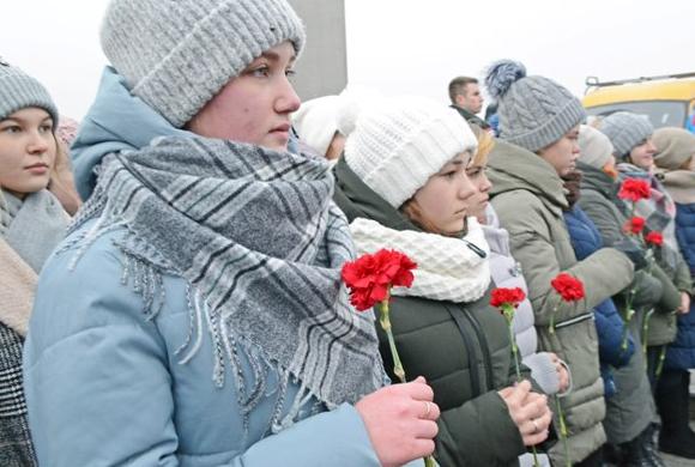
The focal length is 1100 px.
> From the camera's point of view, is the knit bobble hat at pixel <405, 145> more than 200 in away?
nope
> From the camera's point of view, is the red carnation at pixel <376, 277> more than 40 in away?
yep
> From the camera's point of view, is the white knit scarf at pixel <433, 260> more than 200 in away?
nope
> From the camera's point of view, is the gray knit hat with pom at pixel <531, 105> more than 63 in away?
yep
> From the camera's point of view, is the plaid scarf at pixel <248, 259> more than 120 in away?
nope
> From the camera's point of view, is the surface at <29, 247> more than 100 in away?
nope
